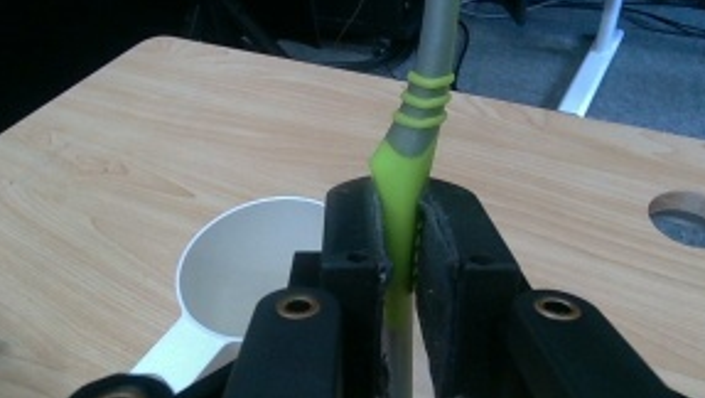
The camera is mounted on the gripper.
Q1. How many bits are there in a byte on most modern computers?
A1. Eight bits

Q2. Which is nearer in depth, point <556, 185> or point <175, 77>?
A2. point <556, 185>

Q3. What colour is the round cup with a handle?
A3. White

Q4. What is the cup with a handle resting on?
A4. A wood-effect tabletop

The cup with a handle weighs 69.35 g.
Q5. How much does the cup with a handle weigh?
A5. The cup weighs 69.35 g.

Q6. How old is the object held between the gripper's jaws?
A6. I can't tell its age from the photo.

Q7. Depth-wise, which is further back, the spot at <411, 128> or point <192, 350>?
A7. point <192, 350>

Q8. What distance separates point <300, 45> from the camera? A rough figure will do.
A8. approx. 161 centimeters

